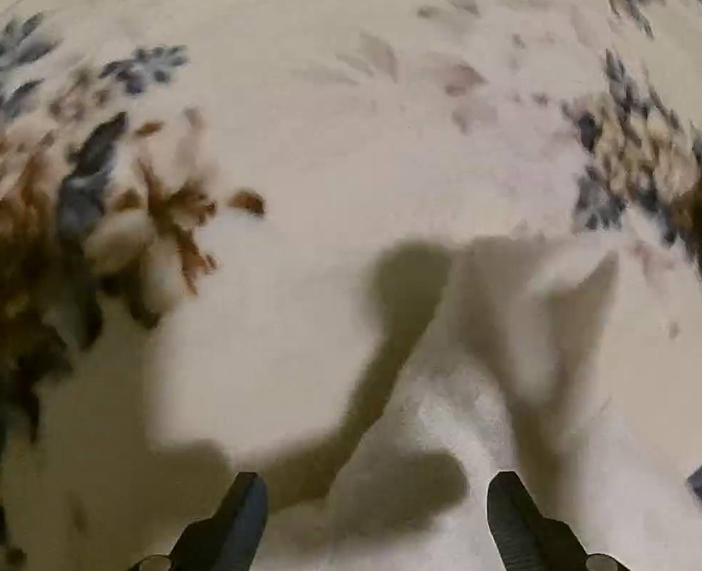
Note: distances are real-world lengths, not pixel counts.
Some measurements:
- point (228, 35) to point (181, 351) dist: 15.6 cm
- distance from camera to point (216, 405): 15.3 cm
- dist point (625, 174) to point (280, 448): 26.1 cm
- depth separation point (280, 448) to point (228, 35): 3.9 cm
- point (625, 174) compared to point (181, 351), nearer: point (181, 351)
